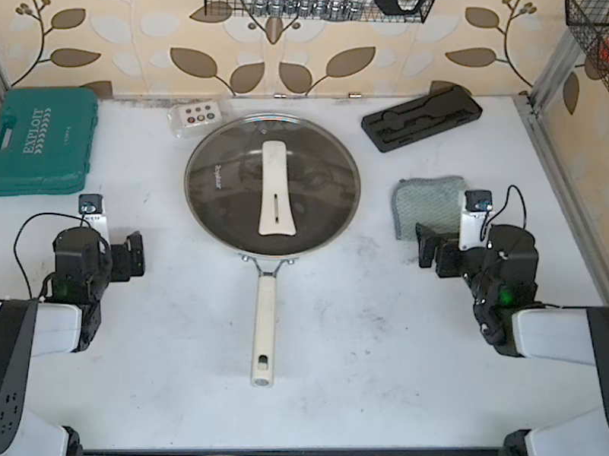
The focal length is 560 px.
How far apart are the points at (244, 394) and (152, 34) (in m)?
0.70
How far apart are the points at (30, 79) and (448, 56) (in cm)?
90.3
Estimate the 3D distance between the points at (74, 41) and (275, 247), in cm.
59.6
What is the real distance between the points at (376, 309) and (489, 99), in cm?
58.1
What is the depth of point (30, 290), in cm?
75.9
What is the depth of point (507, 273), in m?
0.72
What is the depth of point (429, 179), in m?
1.07
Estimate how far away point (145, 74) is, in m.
1.22
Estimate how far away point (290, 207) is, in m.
0.89
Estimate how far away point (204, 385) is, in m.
0.85
